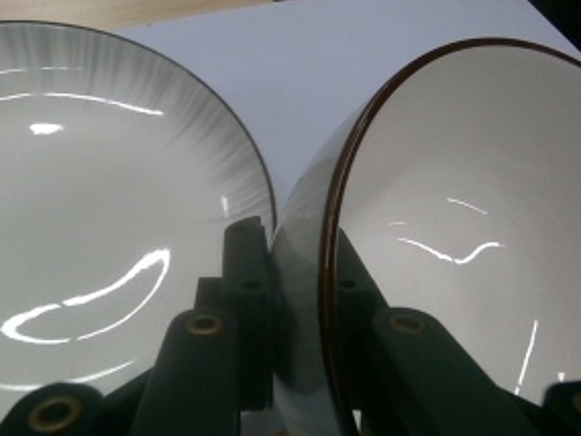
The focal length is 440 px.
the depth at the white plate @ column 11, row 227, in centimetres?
17.4

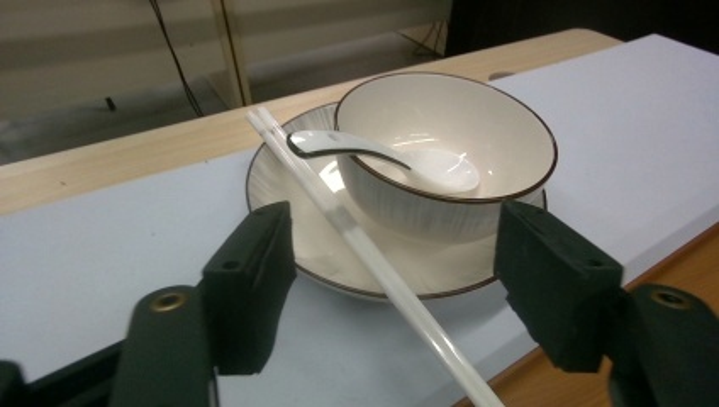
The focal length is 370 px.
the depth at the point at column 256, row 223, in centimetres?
8.7

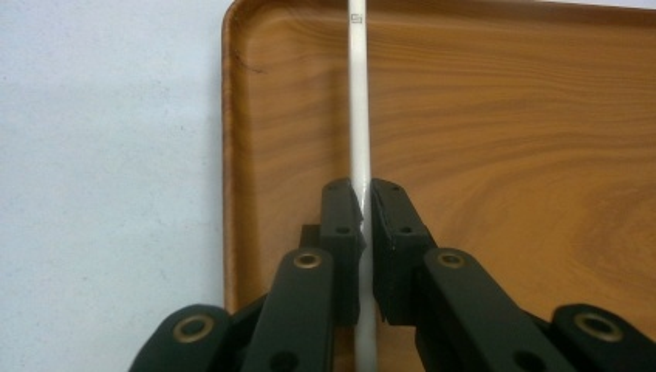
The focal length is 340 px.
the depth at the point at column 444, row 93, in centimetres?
15.3

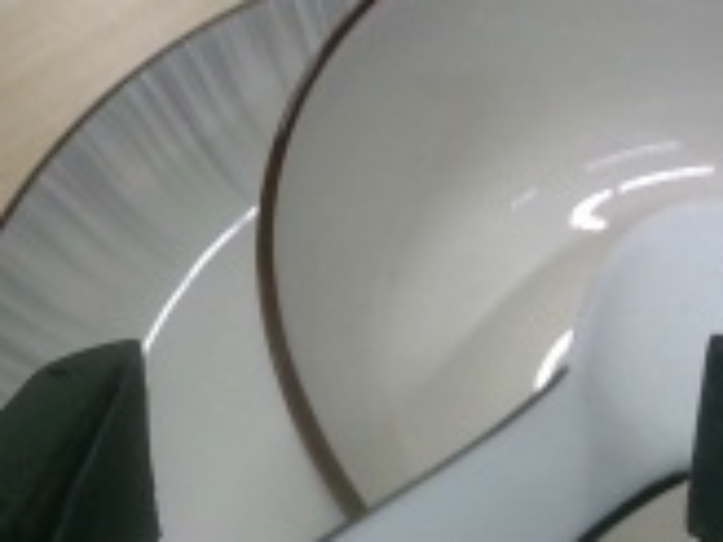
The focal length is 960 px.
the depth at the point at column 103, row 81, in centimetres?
25.3

